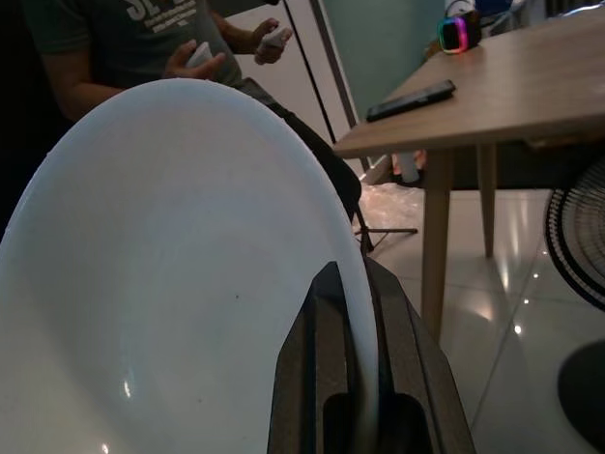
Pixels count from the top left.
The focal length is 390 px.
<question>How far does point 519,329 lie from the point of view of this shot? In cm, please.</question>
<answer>102.5 centimeters</answer>
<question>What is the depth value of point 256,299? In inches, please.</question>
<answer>5.0 inches</answer>
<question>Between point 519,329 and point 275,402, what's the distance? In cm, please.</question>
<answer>114.3 centimeters</answer>
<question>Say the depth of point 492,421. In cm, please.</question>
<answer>85.5 centimeters</answer>
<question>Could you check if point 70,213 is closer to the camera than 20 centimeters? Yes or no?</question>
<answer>yes</answer>
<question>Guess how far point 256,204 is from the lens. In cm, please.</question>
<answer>12.3 centimeters</answer>
